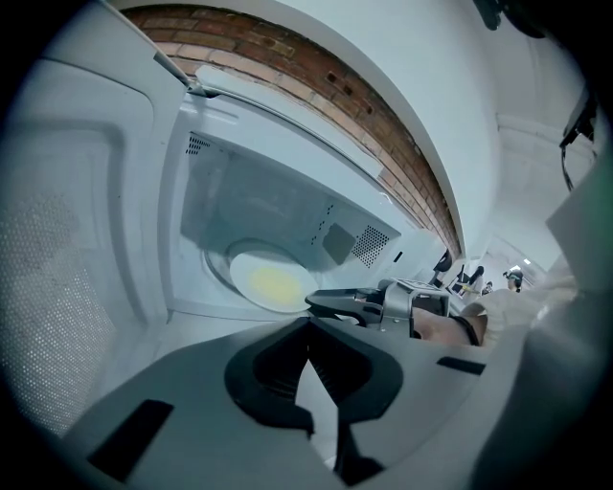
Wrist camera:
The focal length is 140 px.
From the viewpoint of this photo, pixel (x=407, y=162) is 596 millimetres away.
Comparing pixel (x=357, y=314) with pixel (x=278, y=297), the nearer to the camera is pixel (x=357, y=314).
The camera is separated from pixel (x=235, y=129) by 82 millimetres.
